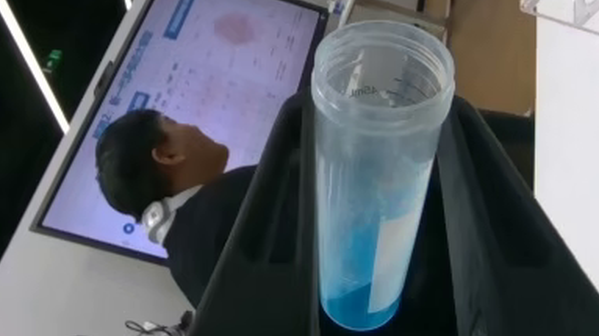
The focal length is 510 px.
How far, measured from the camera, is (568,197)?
33.7cm

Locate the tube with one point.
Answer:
(371, 185)

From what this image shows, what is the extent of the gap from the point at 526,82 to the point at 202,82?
1878mm

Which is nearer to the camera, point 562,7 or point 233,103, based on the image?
point 562,7

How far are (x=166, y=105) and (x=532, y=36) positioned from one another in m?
2.011

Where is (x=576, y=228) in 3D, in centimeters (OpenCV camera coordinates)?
(18.0, 4.0, 32.1)

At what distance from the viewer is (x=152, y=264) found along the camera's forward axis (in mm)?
3023

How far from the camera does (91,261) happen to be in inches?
117.84

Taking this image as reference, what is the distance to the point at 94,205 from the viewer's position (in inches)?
108.87

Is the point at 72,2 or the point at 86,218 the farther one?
the point at 72,2

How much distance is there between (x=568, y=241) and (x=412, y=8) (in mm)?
4014

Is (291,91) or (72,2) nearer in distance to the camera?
(291,91)

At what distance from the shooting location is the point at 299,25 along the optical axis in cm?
330.3

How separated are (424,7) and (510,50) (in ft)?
6.384

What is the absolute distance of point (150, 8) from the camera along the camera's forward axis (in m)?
3.174

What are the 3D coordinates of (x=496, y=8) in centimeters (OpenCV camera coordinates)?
(99.8, -80.6, 244.0)

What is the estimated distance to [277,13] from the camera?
10.868 feet

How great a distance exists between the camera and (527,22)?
205.4cm
